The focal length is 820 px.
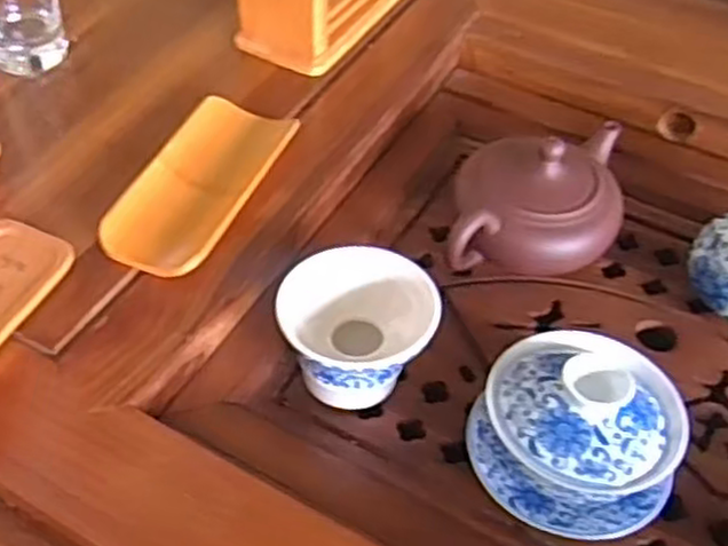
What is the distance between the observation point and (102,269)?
46.5 cm

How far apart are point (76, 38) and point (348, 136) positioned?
232 millimetres

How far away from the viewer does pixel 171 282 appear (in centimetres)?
46.3

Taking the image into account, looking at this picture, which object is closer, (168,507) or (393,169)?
(168,507)

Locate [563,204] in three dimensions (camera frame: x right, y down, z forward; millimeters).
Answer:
(119, -40, 510)

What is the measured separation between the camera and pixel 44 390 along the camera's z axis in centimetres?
41.4

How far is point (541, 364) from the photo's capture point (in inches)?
16.32

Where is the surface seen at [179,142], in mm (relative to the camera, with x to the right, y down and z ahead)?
(-118, -81, 522)

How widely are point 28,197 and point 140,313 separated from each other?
0.125 metres

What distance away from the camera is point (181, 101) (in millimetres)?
577

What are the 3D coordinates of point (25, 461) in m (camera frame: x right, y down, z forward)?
(-0.169, 0.094, 0.393)

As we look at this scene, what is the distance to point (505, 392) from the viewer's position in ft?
1.330

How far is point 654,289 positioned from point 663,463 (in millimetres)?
171

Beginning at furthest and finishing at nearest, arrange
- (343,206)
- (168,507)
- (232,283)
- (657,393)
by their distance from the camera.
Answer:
(343,206), (232,283), (657,393), (168,507)

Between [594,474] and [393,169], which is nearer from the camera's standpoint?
[594,474]

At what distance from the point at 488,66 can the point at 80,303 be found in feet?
1.238

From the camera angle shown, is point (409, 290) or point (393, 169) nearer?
point (409, 290)

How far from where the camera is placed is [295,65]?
0.606 metres

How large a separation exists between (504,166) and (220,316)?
0.654 feet

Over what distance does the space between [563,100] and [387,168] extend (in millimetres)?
164

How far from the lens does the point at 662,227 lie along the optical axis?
1.900ft

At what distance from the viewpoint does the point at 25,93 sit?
58.6 centimetres

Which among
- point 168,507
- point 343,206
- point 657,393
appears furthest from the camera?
point 343,206
